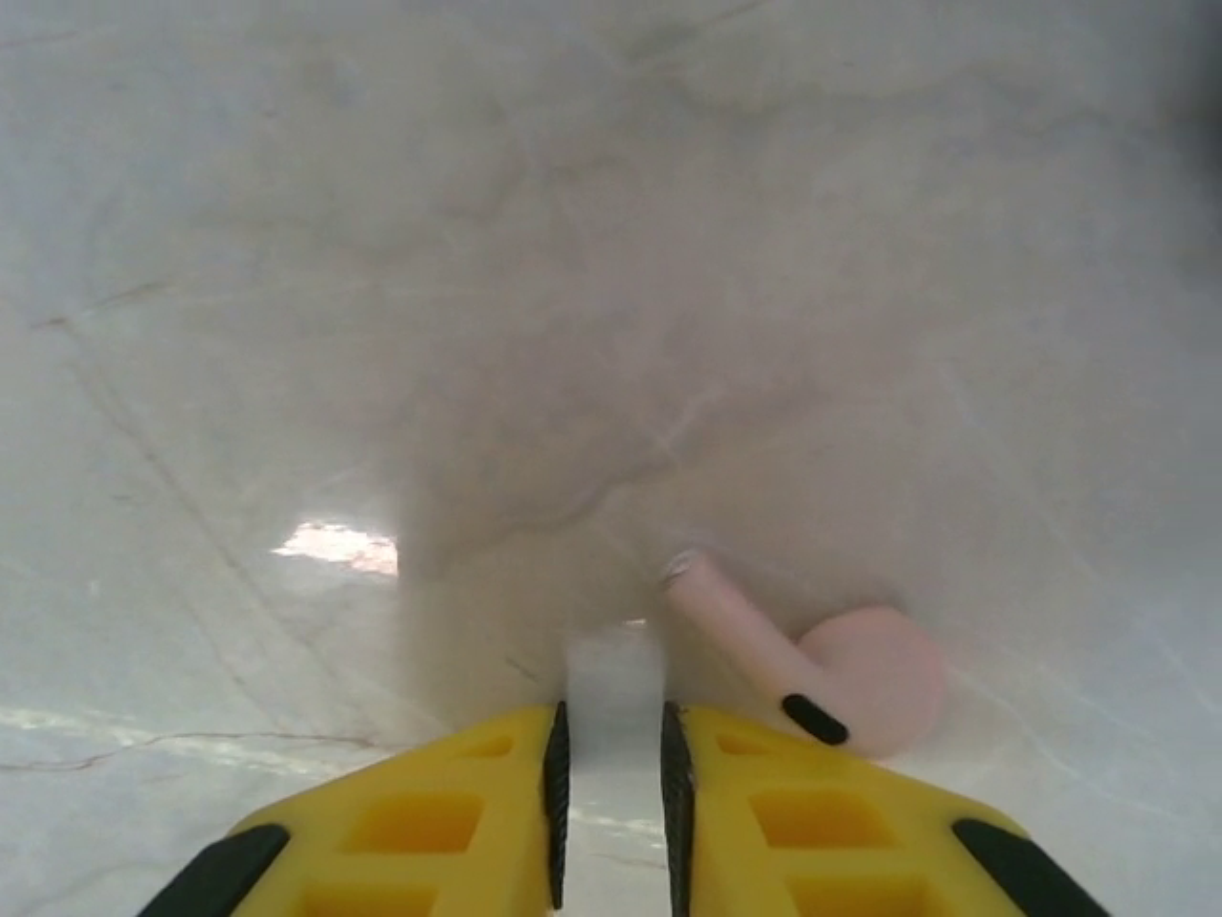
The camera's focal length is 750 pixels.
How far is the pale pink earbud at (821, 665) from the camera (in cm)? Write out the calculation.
Real size: about 3.0 cm
Opposite edges: (701, 630), (941, 700)
Size in the image = sqrt((941 - 701)^2 + (700 - 630)^2) = 250 px
Depth = focal length * real size / size in the image = 750 * 3.0 / 250 = 9.0 cm
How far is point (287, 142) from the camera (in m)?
0.067
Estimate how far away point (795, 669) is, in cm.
8.6
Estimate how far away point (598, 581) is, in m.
0.085
